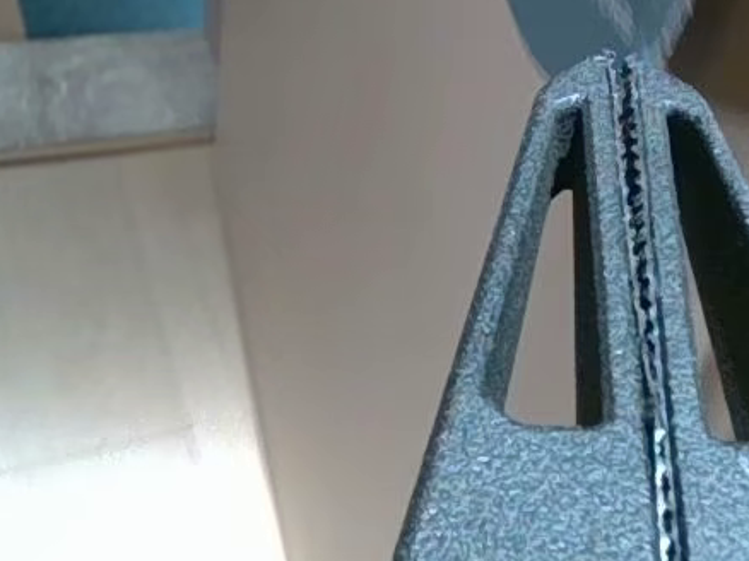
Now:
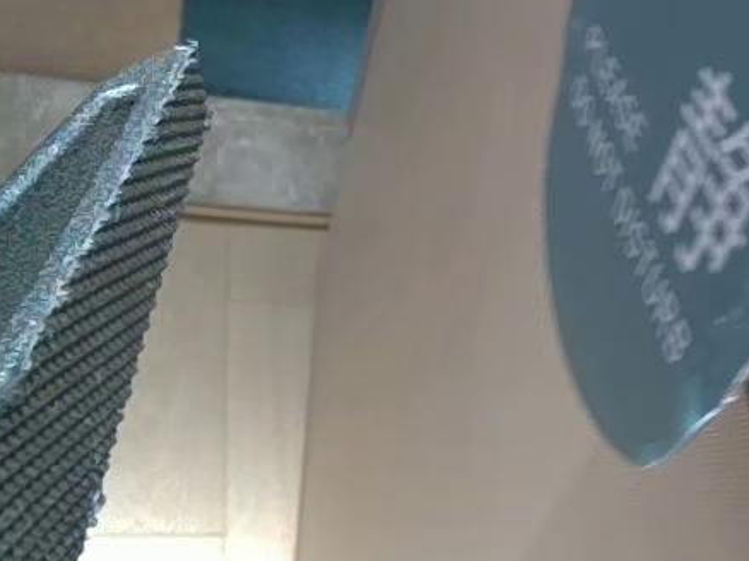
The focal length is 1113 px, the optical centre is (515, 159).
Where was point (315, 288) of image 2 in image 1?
[214, 196]
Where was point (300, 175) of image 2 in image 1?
[172, 96]
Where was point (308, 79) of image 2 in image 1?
[156, 4]
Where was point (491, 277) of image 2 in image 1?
[417, 106]
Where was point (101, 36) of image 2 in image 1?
out of view
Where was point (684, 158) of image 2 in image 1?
out of view
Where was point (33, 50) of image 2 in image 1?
out of view
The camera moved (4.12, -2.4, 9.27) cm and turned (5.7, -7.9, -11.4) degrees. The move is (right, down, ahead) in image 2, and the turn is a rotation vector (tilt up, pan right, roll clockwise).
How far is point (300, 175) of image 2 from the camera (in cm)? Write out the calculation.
Match in image 1: (172, 96)
Lens distortion: small
With the camera's turn undone = (172, 96) rotated by (-5.7, 7.9, 11.4) degrees = (342, 157)
Shift in x = 342 − 300 = 42 px
Pixels from centre = 342 − 515 = -173 px
Depth = (focal length × move right − pixels from centre × move ahead) ÷ shift = (1113 × 4.12 − (-173) × 9.27) ÷ 42 = (4585.56 − (-1603.71)) ÷ 42 = 6189.27 ÷ 42 = 147.4 cm
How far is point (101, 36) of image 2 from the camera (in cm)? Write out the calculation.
Match in image 1: out of view, so can't triangulate
Depth by eye ≈ 163.5 cm
